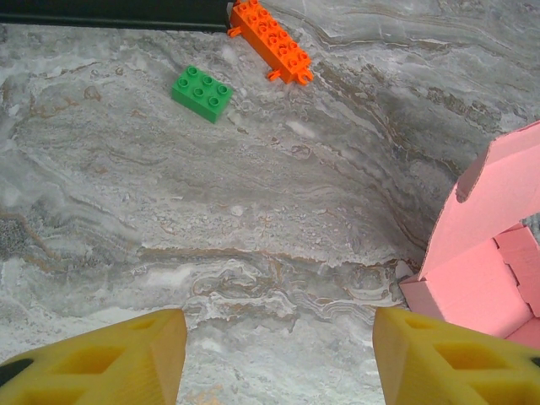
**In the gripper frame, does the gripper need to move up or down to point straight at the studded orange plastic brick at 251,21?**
up

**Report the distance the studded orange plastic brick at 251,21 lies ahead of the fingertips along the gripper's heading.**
32.5 cm

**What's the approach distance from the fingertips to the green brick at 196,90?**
25.1 cm

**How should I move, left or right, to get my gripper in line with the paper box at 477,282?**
right

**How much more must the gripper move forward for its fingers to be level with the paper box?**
22.0 cm

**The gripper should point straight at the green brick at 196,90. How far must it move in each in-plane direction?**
7.7 cm to the left / 3.4 cm up

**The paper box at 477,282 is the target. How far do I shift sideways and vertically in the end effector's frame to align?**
21.8 cm to the right / 16.1 cm down

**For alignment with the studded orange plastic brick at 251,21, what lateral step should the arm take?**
2.9 cm to the left

